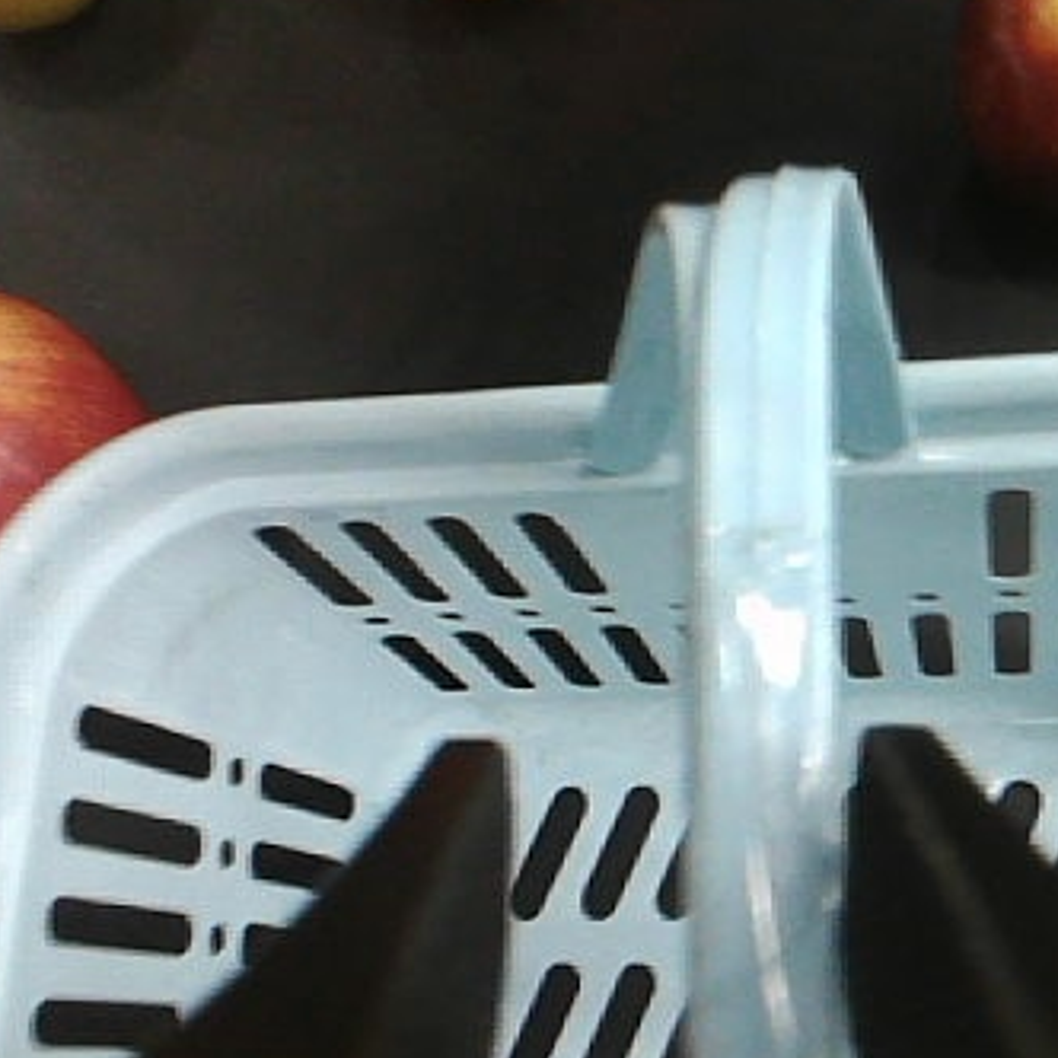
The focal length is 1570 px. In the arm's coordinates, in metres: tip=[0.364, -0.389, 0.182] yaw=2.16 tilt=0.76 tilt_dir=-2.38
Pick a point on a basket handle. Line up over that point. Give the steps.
Basket handle: at (795, 355)
Spot straight below the gripper: (694, 848)
Gap right in the picture ≈ 0.008 m
Gap up in the picture ≈ 0.041 m
Picture right, in the arm's axes = (cos(yaw), sin(yaw)) = (cos(2.16), sin(2.16)) = (-0.556, 0.831)
Picture up, in the arm's axes = (-sin(yaw), cos(yaw)) = (-0.831, -0.556)
Move = gap right × picture right + gap up × picture up = 0.008 × (-0.556, 0.831) + 0.041 × (-0.831, -0.556) = (-0.039, -0.016) m
New position = tip + move = (0.364, -0.389) + (-0.039, -0.016) = (0.325, -0.405) m
Distance to move = √((-0.039)² + (-0.016)²) = 0.042 m
Lined up already (within 0.02 m)? 0.042 ≥ 0.02, so no
